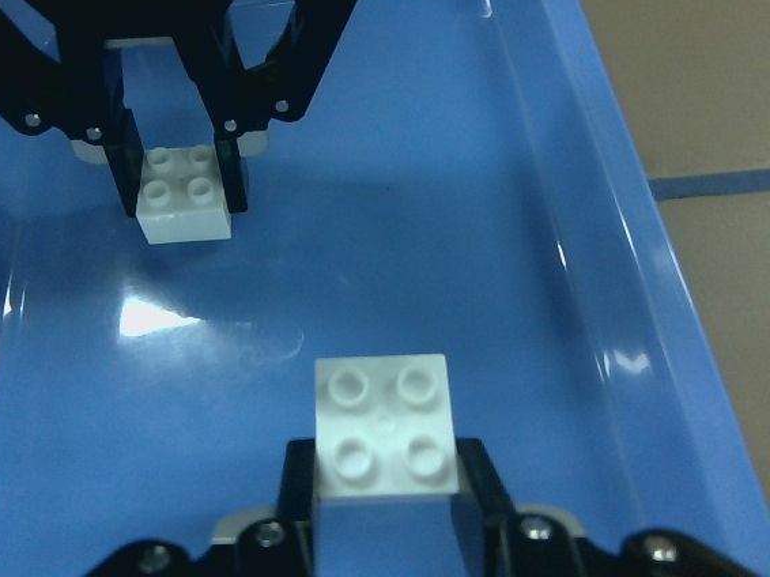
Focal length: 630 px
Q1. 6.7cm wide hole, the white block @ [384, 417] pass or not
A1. Yep.

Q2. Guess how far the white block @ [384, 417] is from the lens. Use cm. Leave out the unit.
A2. 14.5

